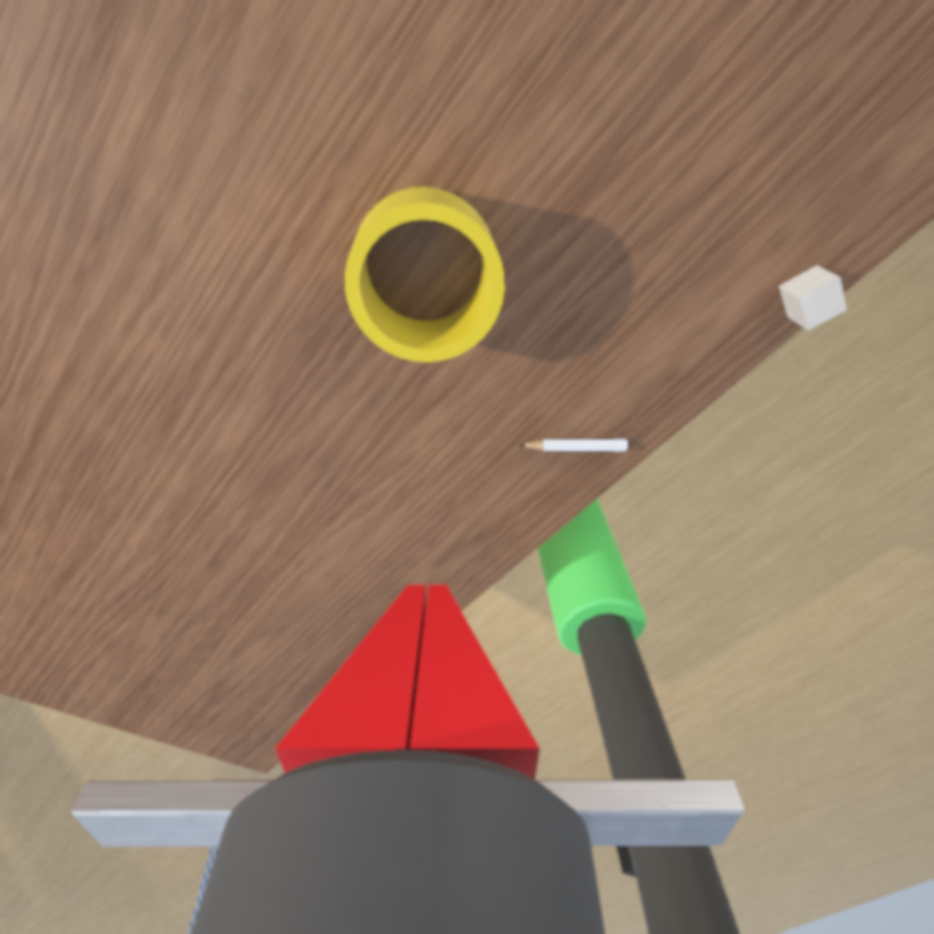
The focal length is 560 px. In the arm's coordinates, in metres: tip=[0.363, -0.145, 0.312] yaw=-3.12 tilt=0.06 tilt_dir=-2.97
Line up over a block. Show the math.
Block: pixel (813, 297)
Spot straight below the gripper: (423, 278)
Offset right in the image ~ 0.256 m
Offset up in the image ~ -0.009 m
Image right, in the arm's axes = (cos(yaw), sin(yaw)) = (cos(-3.12), sin(-3.12)) = (-1.000, -0.022)
Image up, in the arm's axes = (-sin(yaw), cos(yaw)) = (0.022, -1.000)
Move = offset right * image right + offset up * image up = 0.256 * (-1.000, -0.022) + (-0.009) * (0.022, -1.000) = (-0.256, 0.003) m
Target = tip + move = (0.363, -0.145) + (-0.256, 0.003) = (0.107, -0.142) m
Length of the move = sqrt((-0.256)**2 + 0.003**2) = 0.256 m
Lined up before moving (within 0.02 m)? 0.256 >= 0.02, so no
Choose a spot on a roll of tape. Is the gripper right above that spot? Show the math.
Roll of tape: pixel (406, 329)
Spot straight below the gripper: (423, 278)
Offset right in the image ~ -0.013 m
Offset up in the image ~ -0.027 m
Image right, in the arm's axes = (cos(yaw), sin(yaw)) = (cos(-3.12), sin(-3.12)) = (-1.000, -0.022)
Image up, in the arm's axes = (-sin(yaw), cos(yaw)) = (0.022, -1.000)
Move = offset right * image right + offset up * image up = -0.013 * (-1.000, -0.022) + (-0.027) * (0.022, -1.000) = (0.012, 0.027) m
Target = tip + move = (0.363, -0.145) + (0.012, 0.027) = (0.375, -0.118) m
Length of the move = sqrt(0.012**2 + 0.027**2) = 0.030 m
Lined up (within 0.02 m)? 0.030 >= 0.02, so no
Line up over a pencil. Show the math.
Pencil: pixel (579, 444)
Spot straight below the gripper: (423, 278)
Offset right in the image ~ 0.118 m
Offset up in the image ~ -0.131 m
Image right, in the arm's axes = (cos(yaw), sin(yaw)) = (cos(-3.12), sin(-3.12)) = (-1.000, -0.022)
Image up, in the arm's axes = (-sin(yaw), cos(yaw)) = (0.022, -1.000)
Move = offset right * image right + offset up * image up = 0.118 * (-1.000, -0.022) + (-0.131) * (0.022, -1.000) = (-0.121, 0.128) m
Target = tip + move = (0.363, -0.145) + (-0.121, 0.128) = (0.242, -0.017) m
Length of the move = sqrt((-0.121)**2 + 0.128**2) = 0.176 m
Lined up before moving (within 0.02 m)? 0.176 >= 0.02, so no
